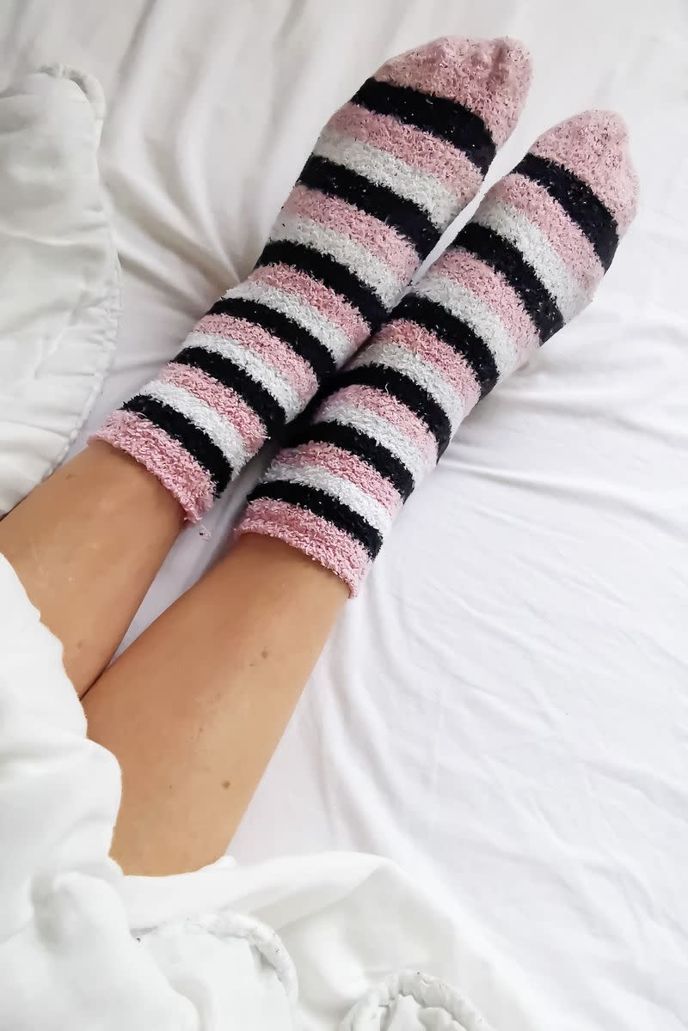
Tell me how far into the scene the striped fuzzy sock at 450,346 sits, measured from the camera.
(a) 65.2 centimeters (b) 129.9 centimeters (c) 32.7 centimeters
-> (a)
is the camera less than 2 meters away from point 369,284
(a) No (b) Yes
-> (b)
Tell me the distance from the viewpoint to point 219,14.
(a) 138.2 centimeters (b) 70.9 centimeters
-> (b)
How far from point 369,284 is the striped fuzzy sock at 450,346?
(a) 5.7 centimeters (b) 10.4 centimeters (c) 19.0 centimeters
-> (a)
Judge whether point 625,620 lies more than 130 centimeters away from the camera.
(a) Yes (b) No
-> (b)
